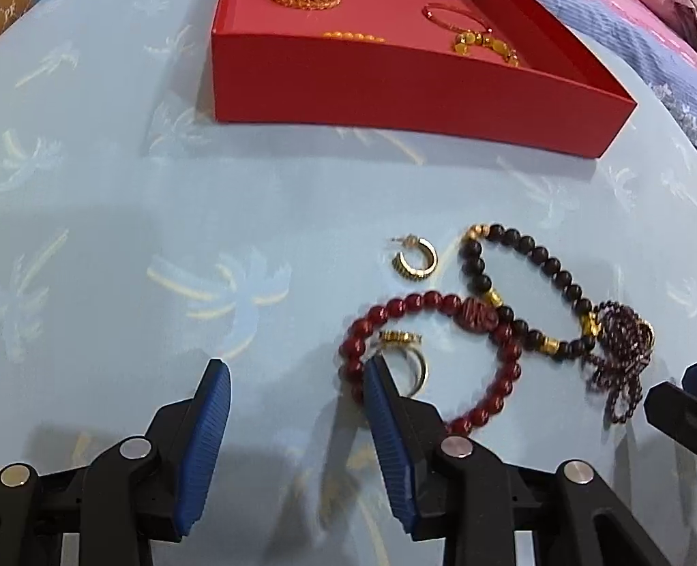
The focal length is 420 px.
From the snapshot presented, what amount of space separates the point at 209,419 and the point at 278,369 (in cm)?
3.9

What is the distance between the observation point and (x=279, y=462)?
11.8cm

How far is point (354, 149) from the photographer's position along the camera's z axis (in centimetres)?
18.8

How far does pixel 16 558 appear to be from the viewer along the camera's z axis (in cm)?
4.0

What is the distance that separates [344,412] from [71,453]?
0.088 m

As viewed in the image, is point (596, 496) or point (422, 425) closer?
point (596, 496)

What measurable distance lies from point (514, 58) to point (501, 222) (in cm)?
17.6

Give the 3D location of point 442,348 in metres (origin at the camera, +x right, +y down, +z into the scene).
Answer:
(0.034, 0.024, 0.148)

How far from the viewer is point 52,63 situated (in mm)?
186

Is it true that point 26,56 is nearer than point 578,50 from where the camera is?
Yes

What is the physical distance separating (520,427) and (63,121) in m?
0.247

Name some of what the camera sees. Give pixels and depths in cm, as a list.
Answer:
- red box [404, 89]: 17.6 cm

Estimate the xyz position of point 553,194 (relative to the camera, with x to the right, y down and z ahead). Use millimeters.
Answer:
(112, -45, 204)

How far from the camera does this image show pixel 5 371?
0.106m

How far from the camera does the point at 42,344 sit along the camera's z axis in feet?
0.375

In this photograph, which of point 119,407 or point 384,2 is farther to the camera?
point 384,2

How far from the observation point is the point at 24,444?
97 millimetres

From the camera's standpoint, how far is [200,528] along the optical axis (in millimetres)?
102
